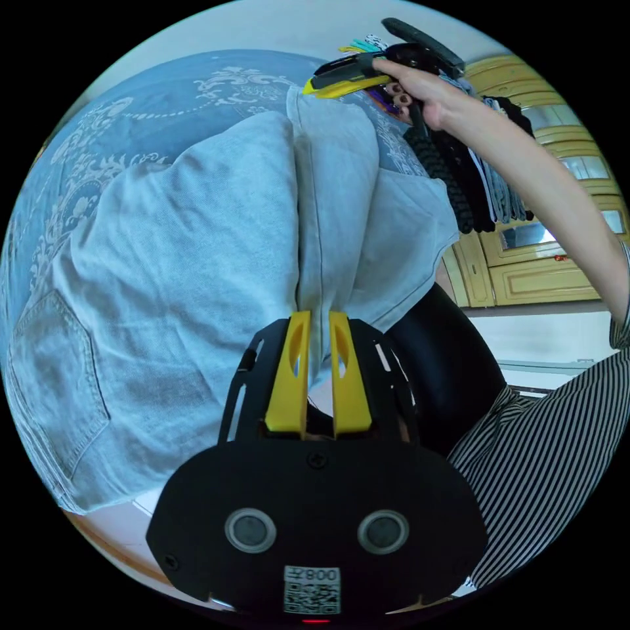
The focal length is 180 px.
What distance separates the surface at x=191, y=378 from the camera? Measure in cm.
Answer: 16.2 cm
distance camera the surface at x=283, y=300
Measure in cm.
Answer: 19.1 cm
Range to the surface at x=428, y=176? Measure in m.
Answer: 0.443 m
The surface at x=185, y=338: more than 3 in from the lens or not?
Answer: Yep
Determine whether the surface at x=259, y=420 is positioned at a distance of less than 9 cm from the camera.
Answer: Yep
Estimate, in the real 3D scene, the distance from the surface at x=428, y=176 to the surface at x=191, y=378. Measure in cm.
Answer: 80.2 cm
